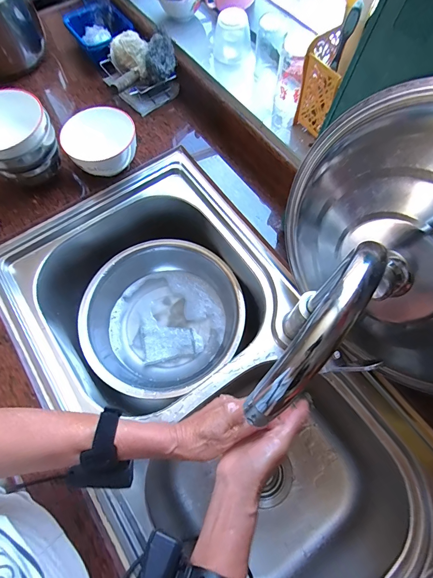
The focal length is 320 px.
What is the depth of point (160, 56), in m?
0.60
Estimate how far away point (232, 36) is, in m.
0.58
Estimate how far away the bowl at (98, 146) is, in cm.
59.6
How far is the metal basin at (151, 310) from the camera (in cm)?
67.7
